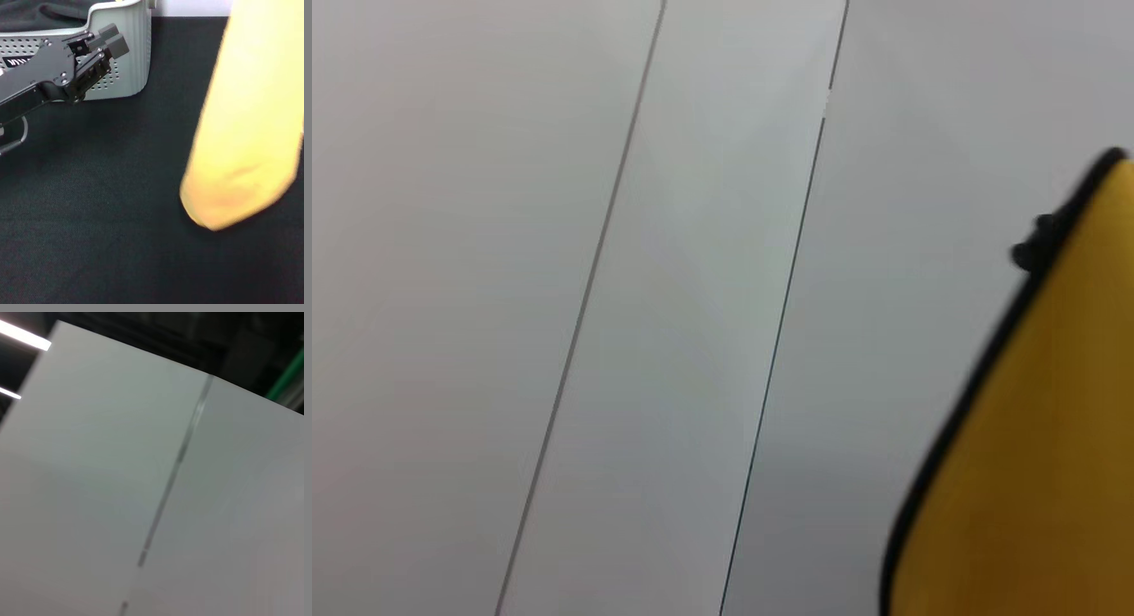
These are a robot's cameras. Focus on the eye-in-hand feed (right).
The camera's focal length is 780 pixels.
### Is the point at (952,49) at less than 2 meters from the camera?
Yes

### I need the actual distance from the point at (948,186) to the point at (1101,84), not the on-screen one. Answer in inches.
7.9 inches

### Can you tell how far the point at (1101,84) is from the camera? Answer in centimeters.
89.9 centimeters

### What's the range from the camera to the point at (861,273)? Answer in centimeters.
92.4 centimeters

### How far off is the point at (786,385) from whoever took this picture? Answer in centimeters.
91.4 centimeters

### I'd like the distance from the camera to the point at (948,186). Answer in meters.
0.921 meters

